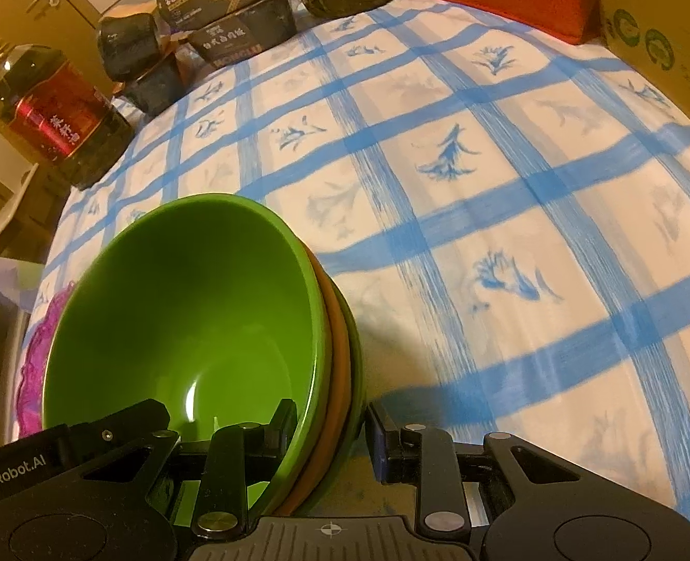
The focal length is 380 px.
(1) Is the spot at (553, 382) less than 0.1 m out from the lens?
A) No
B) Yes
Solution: A)
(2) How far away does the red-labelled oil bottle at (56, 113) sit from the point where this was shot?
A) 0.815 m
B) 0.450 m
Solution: B)
